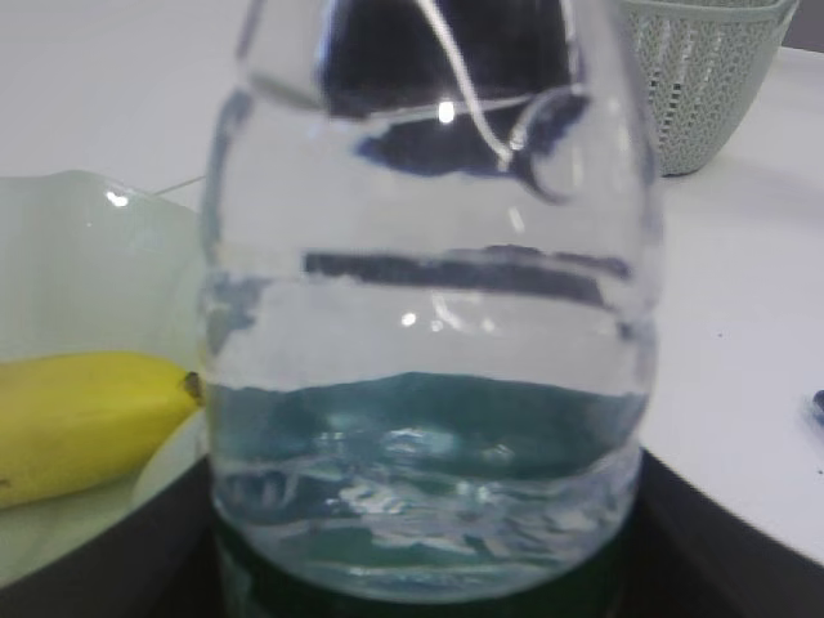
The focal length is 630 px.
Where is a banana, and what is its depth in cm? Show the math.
Position in the image: (84, 417)
Edge pixels: (87, 354), (104, 480)
Span in the image = sqrt((104 - 87)^2 + (480 - 354)^2) = 127 px
Real span ≈ 3.3 cm
Depth = focal length * real span / span in the image = 630 * 3.3 / 127 = 16.4 cm
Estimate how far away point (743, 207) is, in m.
0.341
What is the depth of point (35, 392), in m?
0.162
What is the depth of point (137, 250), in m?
0.216
